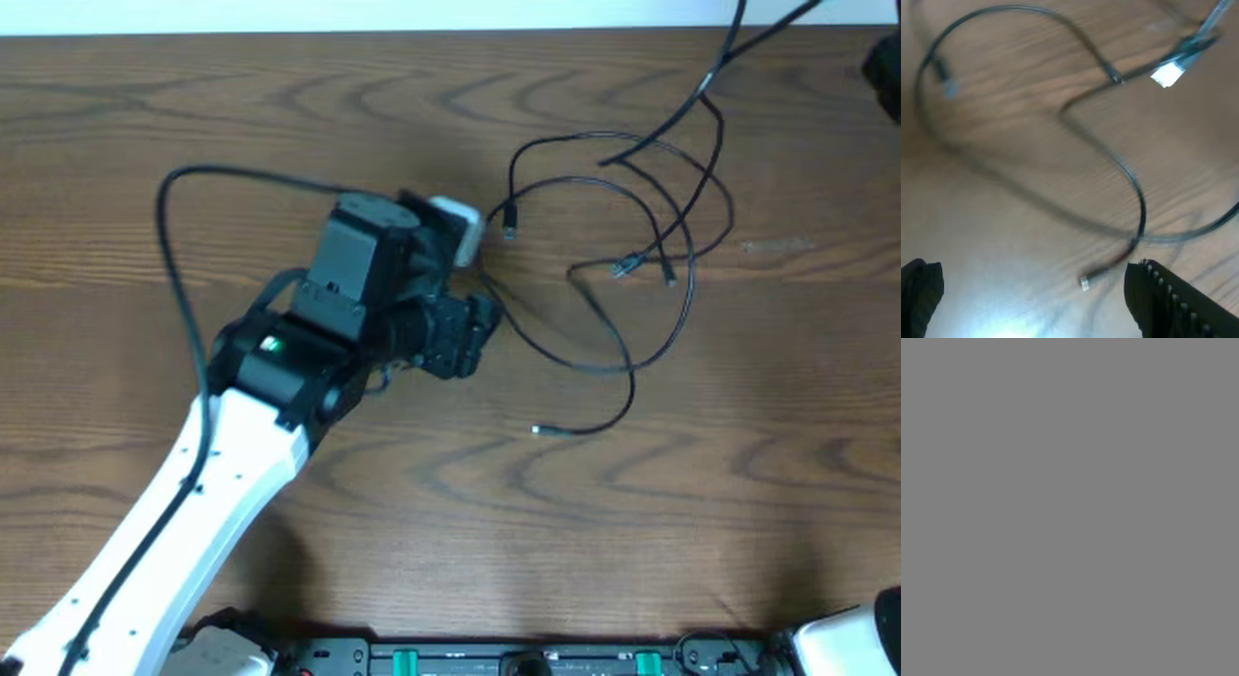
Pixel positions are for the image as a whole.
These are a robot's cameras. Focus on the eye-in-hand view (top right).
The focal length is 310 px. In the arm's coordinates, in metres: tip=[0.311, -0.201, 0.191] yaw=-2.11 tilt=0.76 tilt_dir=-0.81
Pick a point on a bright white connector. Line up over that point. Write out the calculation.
Bright white connector: pixel (1167, 73)
Where the gripper would land: (980, 262)
Offset right in the image ≈ 0.223 m
Offset up in the image ≈ 0.231 m
Image right, in the arm's axes = (cos(yaw), sin(yaw)) = (cos(-2.11), sin(-2.11)) = (-0.513, -0.858)
Image up, in the arm's axes = (-sin(yaw), cos(yaw)) = (0.858, -0.513)
Move = offset right × image right + offset up × image up = 0.223 × (-0.513, -0.858) + 0.231 × (0.858, -0.513) = (0.084, -0.310) m
Target = tip + move = (0.311, -0.201) + (0.084, -0.310) = (0.395, -0.511) m
Distance to move = √(0.084² + (-0.310)²) = 0.321 m
Lined up to begin with (within 0.02 m)? 0.321 ≥ 0.02, so no
